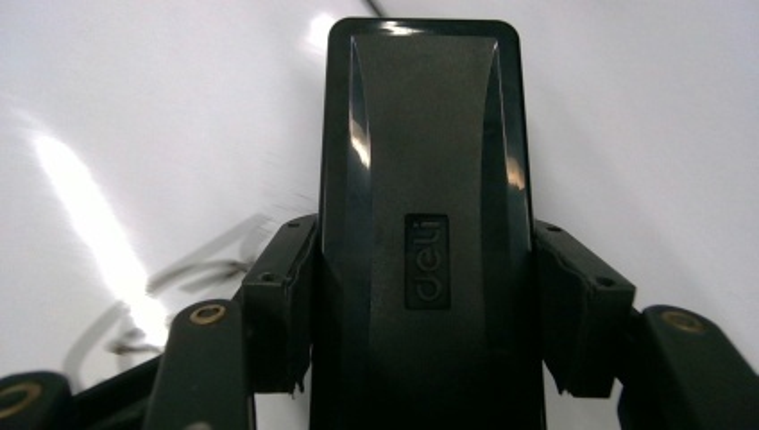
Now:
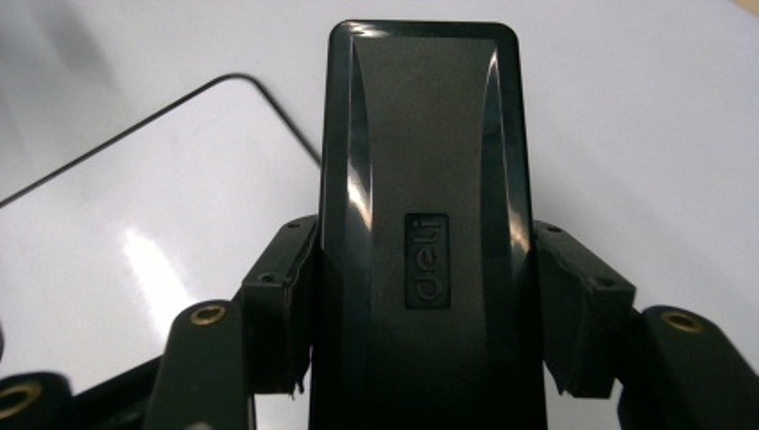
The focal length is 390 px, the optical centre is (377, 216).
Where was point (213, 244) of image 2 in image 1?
[184, 73]
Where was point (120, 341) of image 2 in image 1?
[32, 198]
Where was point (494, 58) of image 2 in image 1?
moved
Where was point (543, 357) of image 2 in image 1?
on the gripper
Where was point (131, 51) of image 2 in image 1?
out of view
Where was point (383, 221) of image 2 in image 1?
moved
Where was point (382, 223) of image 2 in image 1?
moved
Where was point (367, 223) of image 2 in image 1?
moved
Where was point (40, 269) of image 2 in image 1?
out of view
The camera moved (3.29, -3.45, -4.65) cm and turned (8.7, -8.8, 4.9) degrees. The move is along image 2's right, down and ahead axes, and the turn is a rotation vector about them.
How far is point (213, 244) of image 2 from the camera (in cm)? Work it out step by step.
Same point in image 1: (184, 73)
Lens distortion: small
Without the rotation = (184, 73) rotated by (-8.7, 8.8, -4.9) degrees = (252, 156)
Disparity in y = 156 - 244 = -88 px
Pixels from centre = 156 - 216 = -60 px
Depth = (focal length × move down - pixels from centre × move ahead) / disparity = (390 × (-3.45) - (-60) × (-4.65)) / (-88) = (-1345.5 - 279) / (-88) = -1624.5 / (-88) = 18.5 cm
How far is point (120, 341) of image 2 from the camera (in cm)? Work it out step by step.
Same point in image 1: (32, 198)
Lens distortion: small
Without the rotation = (32, 198) rotated by (-8.7, 8.8, -4.9) degrees = (126, 280)
Disparity in y = 280 - 341 = -61 px
Pixels from centre = 280 - 216 = 64 px
Depth = (focal length × move down - pixels from centre × move ahead) / disparity = (390 × (-3.45) - 64 × (-4.65)) / (-61) = (-1345.5 - (-297.6)) / (-61) = -1047.9 / (-61) = 17.2 cm
